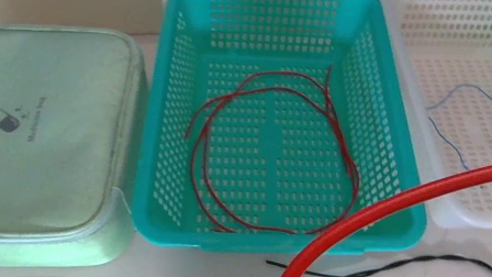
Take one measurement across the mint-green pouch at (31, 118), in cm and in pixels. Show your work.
Actual size ≈ 26.3 cm
Endpoints: (31, 26), (31, 265)
Size in pixels = 265 - 26 = 239 px
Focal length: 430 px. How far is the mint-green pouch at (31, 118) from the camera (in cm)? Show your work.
Distance = focal length · actual size / size in pixels = 430 · 26.3 / 239 = 47.3 cm
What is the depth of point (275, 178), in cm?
51.3
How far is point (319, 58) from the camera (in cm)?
61.1
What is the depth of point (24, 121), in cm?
42.8
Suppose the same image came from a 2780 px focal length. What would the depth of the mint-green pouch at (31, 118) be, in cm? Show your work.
Distance = focal length · actual size / size in pixels = 2780 · 26.3 / 239 = 305.9 cm
